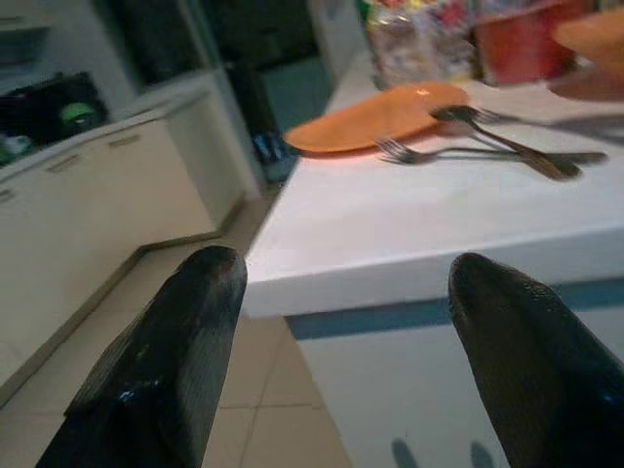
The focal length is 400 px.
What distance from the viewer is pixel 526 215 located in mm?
243

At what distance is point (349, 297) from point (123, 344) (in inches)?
8.50

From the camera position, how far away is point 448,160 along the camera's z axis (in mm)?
347

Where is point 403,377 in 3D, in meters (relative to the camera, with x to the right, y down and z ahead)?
(0.073, 0.118, 0.328)

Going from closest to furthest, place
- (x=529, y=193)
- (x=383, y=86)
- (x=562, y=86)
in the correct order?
(x=529, y=193) → (x=562, y=86) → (x=383, y=86)

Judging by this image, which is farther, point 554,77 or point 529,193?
point 554,77

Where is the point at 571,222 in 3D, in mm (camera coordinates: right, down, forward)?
(146, -7, 224)

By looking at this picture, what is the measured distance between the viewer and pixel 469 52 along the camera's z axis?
561 mm

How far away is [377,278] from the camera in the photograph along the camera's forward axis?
260 millimetres

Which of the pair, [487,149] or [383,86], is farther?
[383,86]

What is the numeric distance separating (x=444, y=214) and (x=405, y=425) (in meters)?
0.210

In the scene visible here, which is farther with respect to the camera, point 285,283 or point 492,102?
point 492,102

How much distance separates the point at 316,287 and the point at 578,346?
215 millimetres

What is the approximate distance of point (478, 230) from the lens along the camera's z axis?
24.6cm

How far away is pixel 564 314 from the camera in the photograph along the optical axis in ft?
0.228

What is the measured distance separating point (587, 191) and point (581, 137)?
8.8cm

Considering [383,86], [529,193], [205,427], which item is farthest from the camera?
[383,86]

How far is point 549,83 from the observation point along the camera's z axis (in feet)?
1.484

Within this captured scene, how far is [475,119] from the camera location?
37.5 centimetres

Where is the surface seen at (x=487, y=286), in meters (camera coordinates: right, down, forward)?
(0.036, 0.011, 0.084)

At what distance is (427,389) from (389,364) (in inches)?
1.65

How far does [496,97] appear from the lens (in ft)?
1.528

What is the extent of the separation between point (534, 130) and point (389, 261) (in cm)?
20.6
